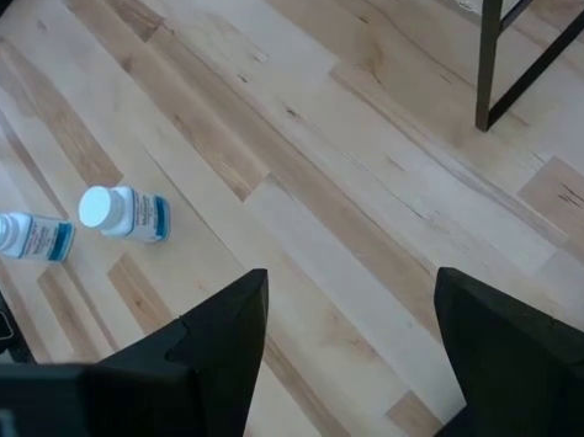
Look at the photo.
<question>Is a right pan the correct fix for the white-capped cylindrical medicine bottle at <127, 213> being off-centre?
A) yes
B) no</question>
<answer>B</answer>
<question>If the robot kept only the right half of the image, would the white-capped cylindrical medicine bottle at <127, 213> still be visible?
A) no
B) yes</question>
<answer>A</answer>
